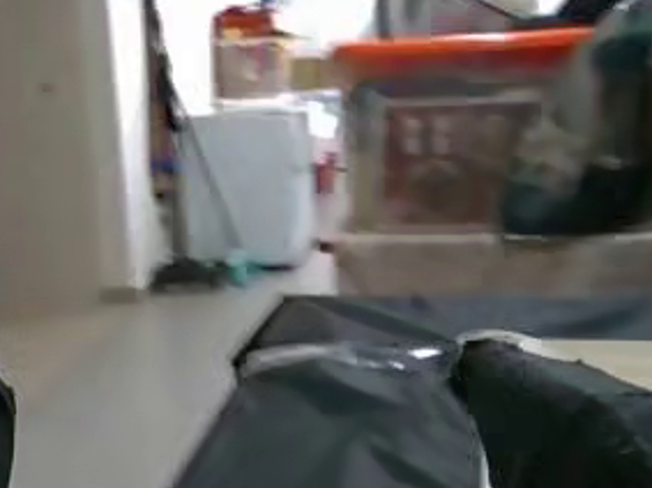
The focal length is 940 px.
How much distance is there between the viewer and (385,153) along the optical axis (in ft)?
4.60

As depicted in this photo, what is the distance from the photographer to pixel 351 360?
0.79 m

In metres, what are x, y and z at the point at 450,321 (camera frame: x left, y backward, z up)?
(-0.116, -0.915, -0.075)

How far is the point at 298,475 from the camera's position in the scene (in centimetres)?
58.8

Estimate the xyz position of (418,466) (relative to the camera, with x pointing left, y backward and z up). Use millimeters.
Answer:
(-58, -601, -141)

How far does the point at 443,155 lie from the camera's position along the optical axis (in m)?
1.39

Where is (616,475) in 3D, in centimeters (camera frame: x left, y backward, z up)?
(-2.3, -7.8, -1.9)

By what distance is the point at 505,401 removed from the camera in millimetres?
99

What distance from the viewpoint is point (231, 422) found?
2.222ft

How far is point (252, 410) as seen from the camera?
0.70 metres

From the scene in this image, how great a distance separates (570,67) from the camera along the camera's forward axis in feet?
4.39

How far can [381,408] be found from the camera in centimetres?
69.3
